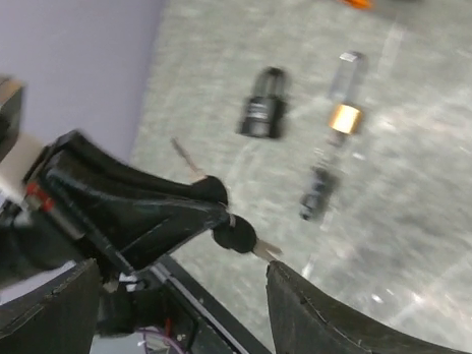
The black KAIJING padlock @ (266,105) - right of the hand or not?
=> Yes
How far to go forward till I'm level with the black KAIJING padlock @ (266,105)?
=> About 13.2 in
